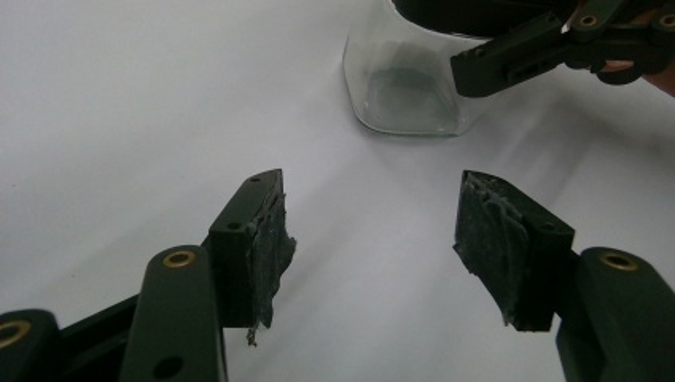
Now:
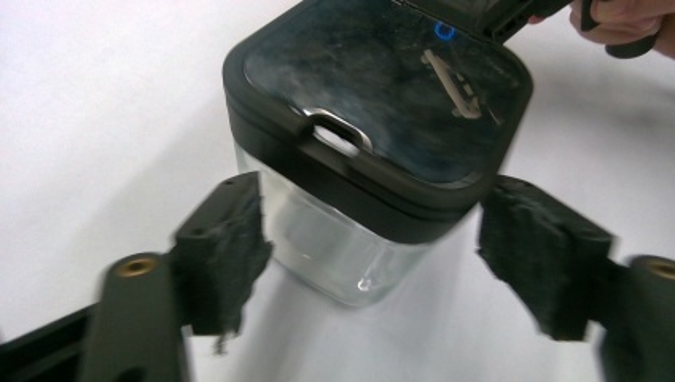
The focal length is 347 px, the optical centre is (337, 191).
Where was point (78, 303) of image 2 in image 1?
[222, 54]
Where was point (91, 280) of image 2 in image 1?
[232, 46]
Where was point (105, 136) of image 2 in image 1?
out of view
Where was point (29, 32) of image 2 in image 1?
out of view
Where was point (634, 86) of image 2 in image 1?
out of view
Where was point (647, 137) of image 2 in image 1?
out of view
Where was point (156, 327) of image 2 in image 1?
on the gripper
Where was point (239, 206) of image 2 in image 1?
on the gripper
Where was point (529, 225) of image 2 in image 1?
on the gripper
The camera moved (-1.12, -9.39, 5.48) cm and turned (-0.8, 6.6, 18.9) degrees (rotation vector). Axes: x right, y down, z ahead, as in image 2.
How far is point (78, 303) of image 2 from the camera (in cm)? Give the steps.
Same point in image 1: (222, 54)
Lens distortion: small
Without the rotation = (222, 54) rotated by (0.8, -6.6, -18.9) degrees = (133, 95)
Shift in y = 95 - 303 = -208 px
Pixels from centre = 95 - 191 = -96 px
Depth = (focal length · move down - pixels from centre · move ahead) / shift = (347 · (-9.39) - (-96) · 5.48) / (-208) = (-3258.33 - (-526.08)) / (-208) = -2732.25 / (-208) = 13.1 cm
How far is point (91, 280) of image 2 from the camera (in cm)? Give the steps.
Same point in image 1: (232, 46)
Lens distortion: small
Without the rotation = (232, 46) rotated by (0.8, -6.6, -18.9) degrees = (141, 84)
Shift in y = 84 - 280 = -196 px
Pixels from centre = 84 - 191 = -107 px
Depth = (focal length · move down - pixels from centre · move ahead) / shift = (347 · (-9.39) - (-107) · 5.48) / (-196) = (-3258.33 - (-586.36)) / (-196) = -2671.97 / (-196) = 13.6 cm
